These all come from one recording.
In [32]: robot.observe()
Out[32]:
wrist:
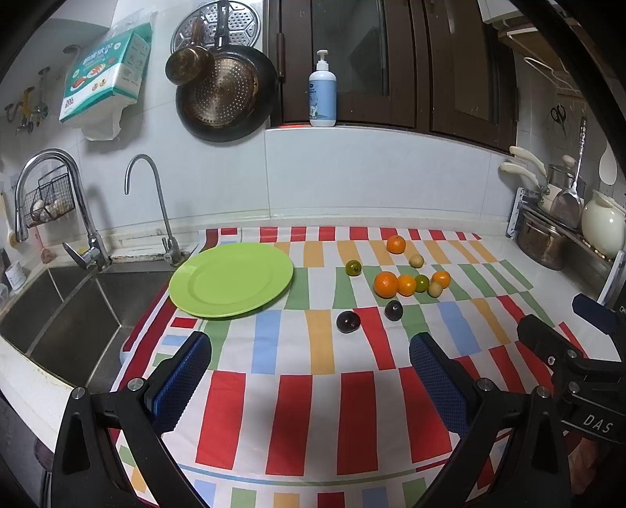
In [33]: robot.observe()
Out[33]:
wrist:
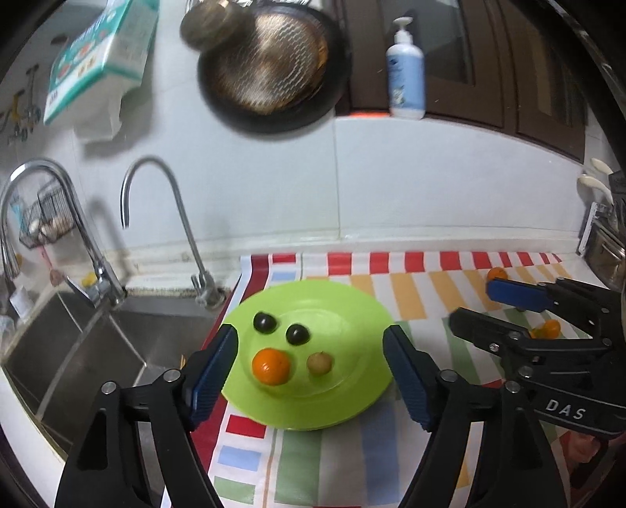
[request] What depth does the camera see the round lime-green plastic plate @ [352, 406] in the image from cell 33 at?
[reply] 7.7 in
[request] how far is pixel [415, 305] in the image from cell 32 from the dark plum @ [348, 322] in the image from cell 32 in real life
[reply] 4.9 in
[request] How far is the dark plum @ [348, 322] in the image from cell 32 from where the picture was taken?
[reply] 11.7 in
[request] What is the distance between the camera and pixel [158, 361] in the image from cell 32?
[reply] 9.9 in
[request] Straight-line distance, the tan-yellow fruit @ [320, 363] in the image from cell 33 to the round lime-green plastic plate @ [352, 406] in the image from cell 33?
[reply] 2.3 in
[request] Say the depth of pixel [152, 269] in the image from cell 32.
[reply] 18.9 in
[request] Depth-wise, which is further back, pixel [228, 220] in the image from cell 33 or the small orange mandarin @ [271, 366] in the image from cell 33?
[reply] Pixel [228, 220] in the image from cell 33
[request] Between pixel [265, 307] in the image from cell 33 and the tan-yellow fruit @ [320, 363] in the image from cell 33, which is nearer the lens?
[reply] The tan-yellow fruit @ [320, 363] in the image from cell 33
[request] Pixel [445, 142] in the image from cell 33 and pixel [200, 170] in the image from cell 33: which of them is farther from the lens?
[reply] Pixel [200, 170] in the image from cell 33
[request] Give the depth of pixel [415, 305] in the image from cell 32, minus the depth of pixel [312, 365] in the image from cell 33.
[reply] 4.2 in
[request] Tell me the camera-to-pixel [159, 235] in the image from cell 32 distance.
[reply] 21.6 in
